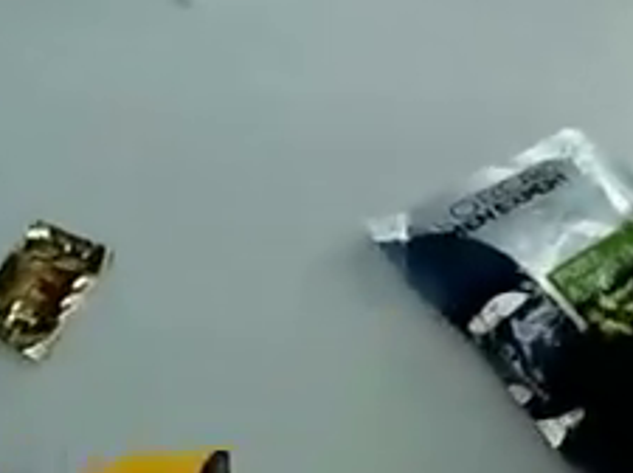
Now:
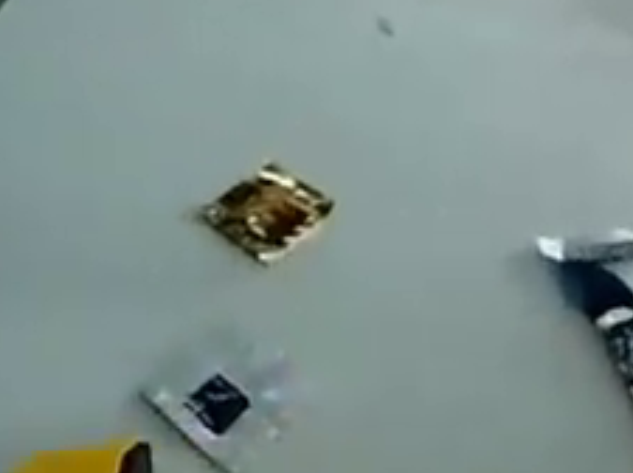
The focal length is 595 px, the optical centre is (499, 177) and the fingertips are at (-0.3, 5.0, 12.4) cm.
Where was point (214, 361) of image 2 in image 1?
out of view
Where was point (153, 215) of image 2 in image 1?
out of view
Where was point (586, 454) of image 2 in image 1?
out of view
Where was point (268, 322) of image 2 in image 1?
[48, 444]
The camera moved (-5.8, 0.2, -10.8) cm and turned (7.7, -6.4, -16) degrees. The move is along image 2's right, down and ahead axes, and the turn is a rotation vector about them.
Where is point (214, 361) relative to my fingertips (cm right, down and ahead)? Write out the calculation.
Same point in image 1: out of view, so can't triangulate
Depth ≈ 23.8 cm
Right of the camera ≈ -12.9 cm
Down from the camera ≈ 8.3 cm
Offset = (right, down, depth) − fingertips = (-12.9, 8.3, 23.8) − (-0.3, 5.0, 12.4) = (-12.6, 3.3, 11.4) cm
If I closed now, would that point be between the fingertips? no
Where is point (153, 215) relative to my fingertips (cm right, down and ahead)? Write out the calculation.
Same point in image 1: out of view, so can't triangulate
Depth ≈ 30.3 cm
Right of the camera ≈ -20.1 cm
Down from the camera ≈ 2.2 cm
Offset = (right, down, depth) − fingertips = (-20.1, 2.2, 30.3) − (-0.3, 5.0, 12.4) = (-19.8, -2.8, 17.9) cm
If I closed now, would that point be between the fingertips? no
